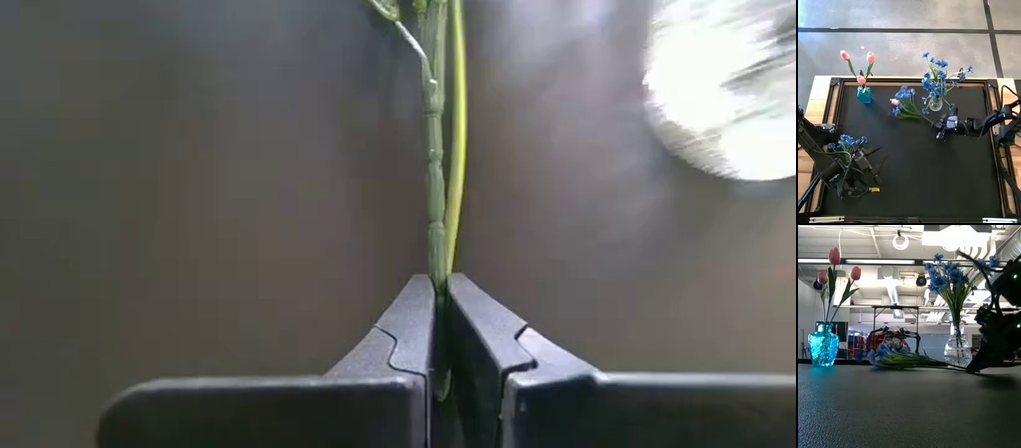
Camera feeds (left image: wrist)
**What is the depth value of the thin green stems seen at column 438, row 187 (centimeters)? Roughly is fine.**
Estimated at 12 cm.

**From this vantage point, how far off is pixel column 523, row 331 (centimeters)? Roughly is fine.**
That's 7 cm.

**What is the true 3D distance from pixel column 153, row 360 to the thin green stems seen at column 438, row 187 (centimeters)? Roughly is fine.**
About 10 cm.

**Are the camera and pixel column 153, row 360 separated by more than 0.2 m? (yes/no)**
No.

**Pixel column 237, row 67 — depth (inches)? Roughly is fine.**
About 7 in from the camera.

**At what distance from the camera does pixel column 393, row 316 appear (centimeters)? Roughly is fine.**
It's 8 cm away.

